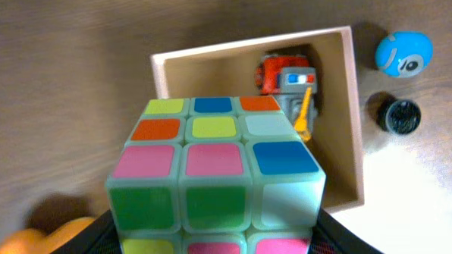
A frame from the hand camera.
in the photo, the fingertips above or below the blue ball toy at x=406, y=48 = below
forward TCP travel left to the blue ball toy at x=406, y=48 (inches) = 9.1
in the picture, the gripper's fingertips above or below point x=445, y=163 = below
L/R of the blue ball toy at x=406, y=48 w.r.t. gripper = right
